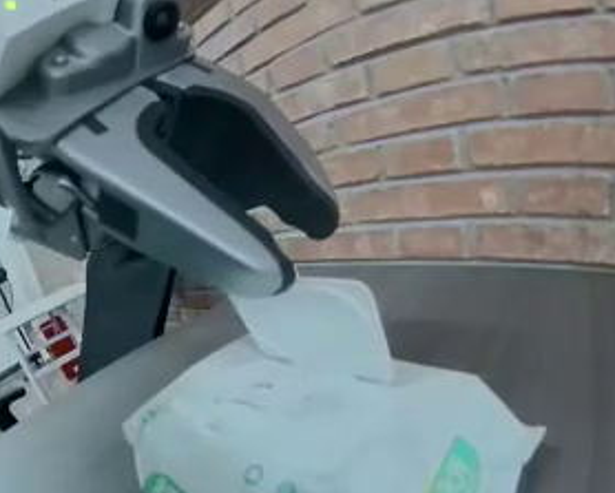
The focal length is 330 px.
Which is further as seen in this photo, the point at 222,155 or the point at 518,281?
the point at 518,281

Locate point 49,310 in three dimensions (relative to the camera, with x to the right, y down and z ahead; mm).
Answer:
(-1113, 202, 1275)

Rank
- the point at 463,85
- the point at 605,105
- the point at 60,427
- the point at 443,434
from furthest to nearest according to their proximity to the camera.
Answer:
the point at 463,85 → the point at 605,105 → the point at 60,427 → the point at 443,434

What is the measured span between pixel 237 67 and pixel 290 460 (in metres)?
0.684

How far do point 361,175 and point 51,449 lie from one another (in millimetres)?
514

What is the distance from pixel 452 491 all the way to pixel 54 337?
1765mm

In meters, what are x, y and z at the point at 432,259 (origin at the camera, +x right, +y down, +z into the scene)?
(0.185, 0.014, 0.481)

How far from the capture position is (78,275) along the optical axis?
1.923 meters

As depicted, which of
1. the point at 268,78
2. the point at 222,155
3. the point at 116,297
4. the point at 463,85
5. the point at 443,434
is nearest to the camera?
the point at 443,434

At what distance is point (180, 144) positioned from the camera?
0.565ft

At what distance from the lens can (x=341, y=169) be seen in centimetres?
54.5

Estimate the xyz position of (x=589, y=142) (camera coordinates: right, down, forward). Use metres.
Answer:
(0.309, -0.141, 0.314)

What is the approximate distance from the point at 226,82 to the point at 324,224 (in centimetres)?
8.6

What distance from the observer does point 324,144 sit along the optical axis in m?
0.555

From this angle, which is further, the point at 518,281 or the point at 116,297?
the point at 116,297

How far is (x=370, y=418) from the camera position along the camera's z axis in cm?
12.4

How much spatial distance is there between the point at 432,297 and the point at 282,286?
10.35 inches

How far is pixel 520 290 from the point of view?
31.2 centimetres

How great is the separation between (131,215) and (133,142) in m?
0.028

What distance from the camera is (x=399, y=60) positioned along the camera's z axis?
0.445m

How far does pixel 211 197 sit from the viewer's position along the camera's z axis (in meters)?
0.127

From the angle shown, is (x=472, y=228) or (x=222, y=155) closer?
(x=222, y=155)

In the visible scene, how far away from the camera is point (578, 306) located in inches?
9.87
